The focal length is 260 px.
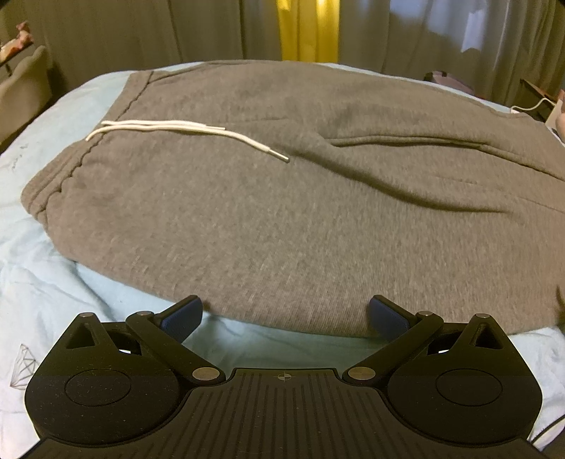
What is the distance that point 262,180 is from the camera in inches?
8.57

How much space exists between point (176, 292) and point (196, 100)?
23.0 cm

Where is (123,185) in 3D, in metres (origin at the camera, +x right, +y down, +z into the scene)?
(-0.157, -0.050, 0.223)

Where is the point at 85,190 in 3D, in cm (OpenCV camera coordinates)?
(-20.4, -4.7, 21.5)

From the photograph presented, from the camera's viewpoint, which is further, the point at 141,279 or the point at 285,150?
the point at 285,150

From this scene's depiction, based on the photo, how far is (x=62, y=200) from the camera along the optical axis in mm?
209

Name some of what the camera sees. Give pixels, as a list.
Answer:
- bed (42, 275)

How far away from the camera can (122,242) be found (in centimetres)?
17.7

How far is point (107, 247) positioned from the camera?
0.173 metres

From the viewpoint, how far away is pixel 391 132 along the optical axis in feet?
0.753

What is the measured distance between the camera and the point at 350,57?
0.924m

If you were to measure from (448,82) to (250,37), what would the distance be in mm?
941

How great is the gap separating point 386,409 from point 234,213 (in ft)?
0.566

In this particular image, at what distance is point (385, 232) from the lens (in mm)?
193

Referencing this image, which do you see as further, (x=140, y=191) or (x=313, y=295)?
(x=140, y=191)

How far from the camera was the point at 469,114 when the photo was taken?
0.249 m

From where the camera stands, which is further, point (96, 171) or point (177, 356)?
point (96, 171)

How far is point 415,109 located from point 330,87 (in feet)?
0.334
